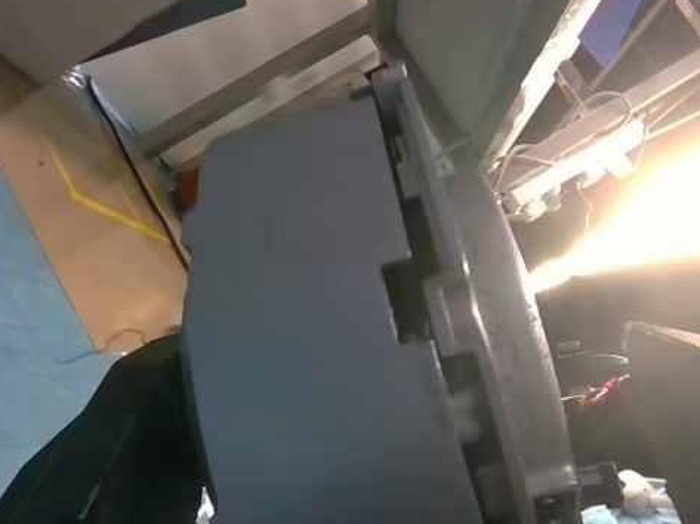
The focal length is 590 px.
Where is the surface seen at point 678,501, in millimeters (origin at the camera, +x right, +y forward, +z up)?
(49, 83, -36)

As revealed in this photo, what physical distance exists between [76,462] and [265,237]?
33 millimetres

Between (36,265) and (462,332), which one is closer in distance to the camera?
(462,332)

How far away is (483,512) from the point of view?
0.060 m

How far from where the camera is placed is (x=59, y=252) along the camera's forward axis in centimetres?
40.7

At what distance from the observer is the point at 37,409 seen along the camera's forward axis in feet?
0.893

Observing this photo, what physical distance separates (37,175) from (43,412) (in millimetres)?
246

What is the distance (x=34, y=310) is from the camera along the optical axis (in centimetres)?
32.8

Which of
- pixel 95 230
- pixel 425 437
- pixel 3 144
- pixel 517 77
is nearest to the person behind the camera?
pixel 425 437

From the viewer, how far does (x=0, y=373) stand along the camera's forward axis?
10.39 inches

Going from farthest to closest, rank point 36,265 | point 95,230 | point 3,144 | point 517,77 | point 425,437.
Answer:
point 517,77 → point 95,230 → point 3,144 → point 36,265 → point 425,437

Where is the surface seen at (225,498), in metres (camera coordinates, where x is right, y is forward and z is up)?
(-0.013, 0.062, -0.026)

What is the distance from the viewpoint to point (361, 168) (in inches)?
2.92

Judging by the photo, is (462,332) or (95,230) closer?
(462,332)

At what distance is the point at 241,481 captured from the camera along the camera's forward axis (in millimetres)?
62

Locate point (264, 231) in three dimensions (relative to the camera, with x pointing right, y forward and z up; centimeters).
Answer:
(-1.0, 7.2, 0.4)

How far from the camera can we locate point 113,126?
0.844 metres

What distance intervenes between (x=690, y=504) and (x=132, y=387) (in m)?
0.079

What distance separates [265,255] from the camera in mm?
71

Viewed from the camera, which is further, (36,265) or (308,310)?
(36,265)

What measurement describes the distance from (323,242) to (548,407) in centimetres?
3.3

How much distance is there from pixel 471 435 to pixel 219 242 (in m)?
0.038

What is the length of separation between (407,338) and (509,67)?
75.0 cm
